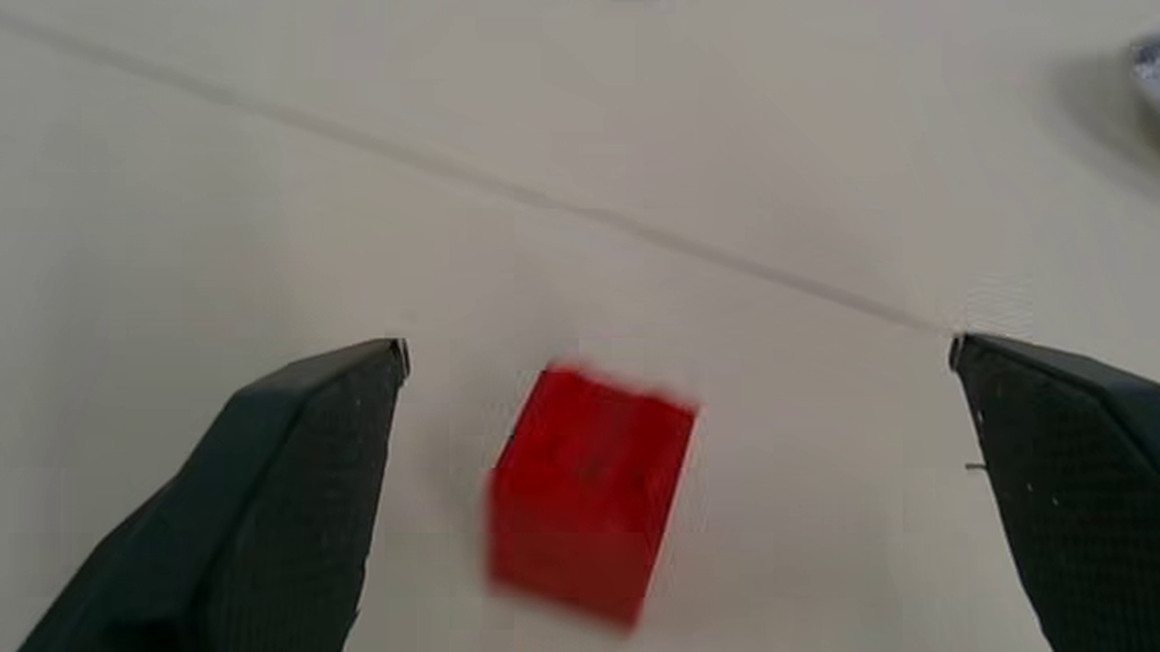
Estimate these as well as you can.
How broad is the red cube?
3.2 cm

